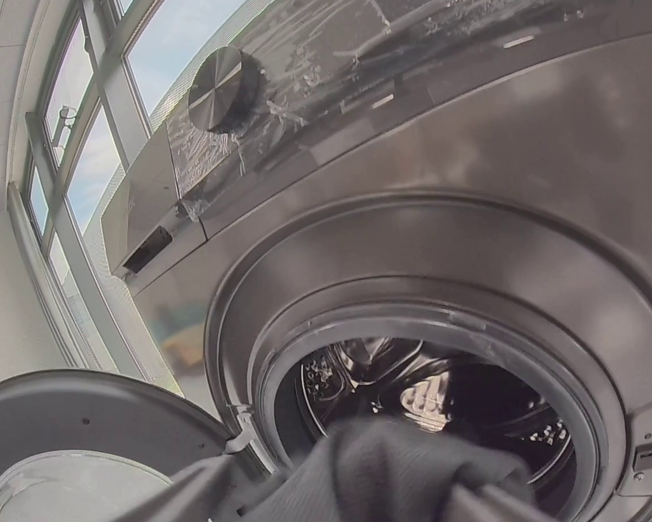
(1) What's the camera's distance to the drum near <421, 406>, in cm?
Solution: ~52.2 centimeters
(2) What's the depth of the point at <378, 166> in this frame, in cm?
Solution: ~15.7 centimeters
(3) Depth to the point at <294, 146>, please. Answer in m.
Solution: ~0.173 meters
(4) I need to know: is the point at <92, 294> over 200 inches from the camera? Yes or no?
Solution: no
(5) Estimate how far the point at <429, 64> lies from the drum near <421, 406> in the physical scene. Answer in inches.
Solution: ~22.1 inches
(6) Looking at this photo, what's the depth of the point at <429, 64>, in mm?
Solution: ~127 millimeters
